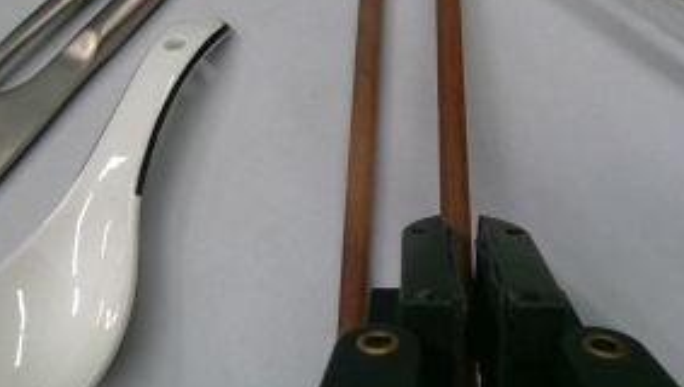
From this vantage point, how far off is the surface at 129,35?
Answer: Close to 18.3 centimetres.
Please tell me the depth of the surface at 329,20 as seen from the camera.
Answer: The depth is 17.3 centimetres.
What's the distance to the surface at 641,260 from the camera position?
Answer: Roughly 12.2 centimetres from the viewpoint.
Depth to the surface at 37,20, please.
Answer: It's about 18.6 centimetres away.
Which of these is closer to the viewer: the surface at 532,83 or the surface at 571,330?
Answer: The surface at 571,330 is nearer.
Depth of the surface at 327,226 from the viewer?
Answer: The depth is 14.1 centimetres.
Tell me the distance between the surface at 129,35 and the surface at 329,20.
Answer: Best guess: 6.6 centimetres.
